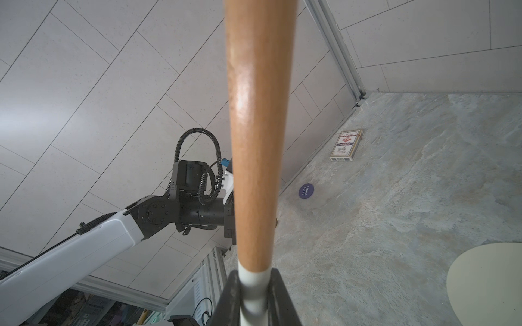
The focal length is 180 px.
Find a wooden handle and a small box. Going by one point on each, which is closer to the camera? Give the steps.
Wooden handle: pixel (260, 22), depth ~ 3.6 cm
Small box: pixel (348, 139), depth ~ 52.6 cm
Comparison: 3.6 < 52.6
Closer to the camera: wooden handle
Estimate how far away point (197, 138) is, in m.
0.555
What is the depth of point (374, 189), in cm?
41.1
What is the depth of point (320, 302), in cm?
36.0
